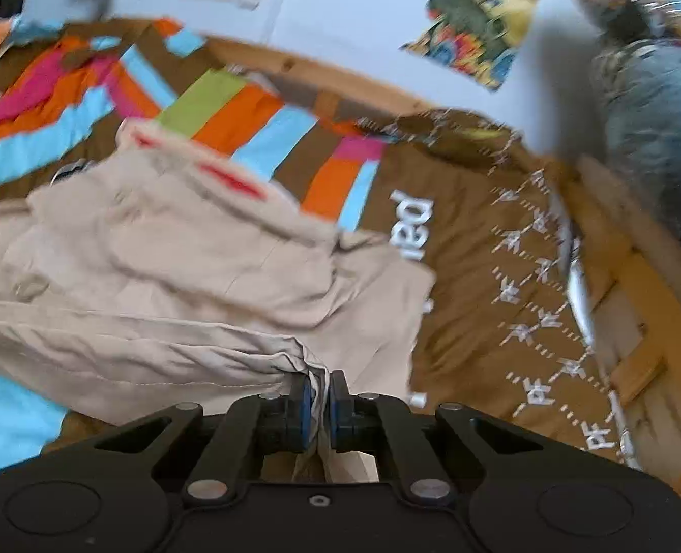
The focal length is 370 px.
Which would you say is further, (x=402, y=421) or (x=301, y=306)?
(x=301, y=306)

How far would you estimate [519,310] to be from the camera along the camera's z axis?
46.0 cm

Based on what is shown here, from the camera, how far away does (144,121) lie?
55.9 centimetres

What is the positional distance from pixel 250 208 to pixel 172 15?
734mm

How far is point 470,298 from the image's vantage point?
476 mm

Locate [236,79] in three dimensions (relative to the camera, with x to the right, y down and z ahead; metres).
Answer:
(-0.211, -0.414, 0.697)

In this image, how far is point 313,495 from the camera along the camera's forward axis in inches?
2.13

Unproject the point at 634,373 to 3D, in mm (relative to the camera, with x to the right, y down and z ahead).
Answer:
(383, 120, 371)

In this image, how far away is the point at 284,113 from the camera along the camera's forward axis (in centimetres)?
73.8

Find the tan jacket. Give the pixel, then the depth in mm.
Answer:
(193,288), 370 mm

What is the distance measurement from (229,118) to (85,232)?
399mm

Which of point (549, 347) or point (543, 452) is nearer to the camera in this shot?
point (543, 452)

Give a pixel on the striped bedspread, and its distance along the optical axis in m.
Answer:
[234,111], 0.674 m

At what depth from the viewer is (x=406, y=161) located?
69.7 cm

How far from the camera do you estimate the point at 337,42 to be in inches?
29.54

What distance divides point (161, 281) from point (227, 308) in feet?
0.256

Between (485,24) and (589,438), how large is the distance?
2.645 feet

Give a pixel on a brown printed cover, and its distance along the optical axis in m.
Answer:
[493, 263], 0.521 m

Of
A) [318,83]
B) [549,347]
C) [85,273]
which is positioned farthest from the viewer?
[318,83]

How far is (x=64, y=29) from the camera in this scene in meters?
0.504
